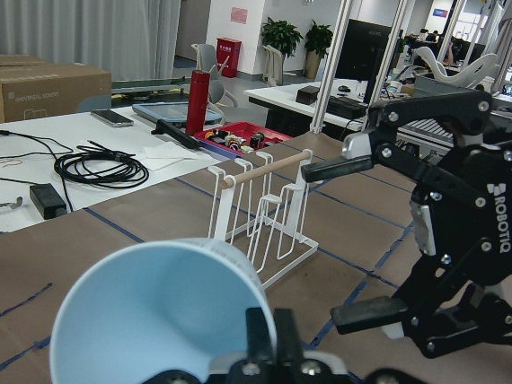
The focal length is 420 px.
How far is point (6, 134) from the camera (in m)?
1.197
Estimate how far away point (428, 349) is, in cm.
23.8
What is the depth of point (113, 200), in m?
0.810
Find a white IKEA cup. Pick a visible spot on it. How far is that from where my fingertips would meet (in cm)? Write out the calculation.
Where the fingertips would meet: at (276, 333), depth ~ 16.0 cm
White IKEA cup: at (161, 306), depth ~ 20.4 cm
Ahead = object depth - fingertip depth = 20.4 - 16.0 = 4.4 cm
Right of the fingertips ~ -5.3 cm
Down from the fingertips ~ 0.3 cm
Straight-line distance = sqrt(ahead**2 + right**2 + down**2) = sqrt(4.4**2 + (-5.3)**2 + 0.3**2) = 6.9 cm
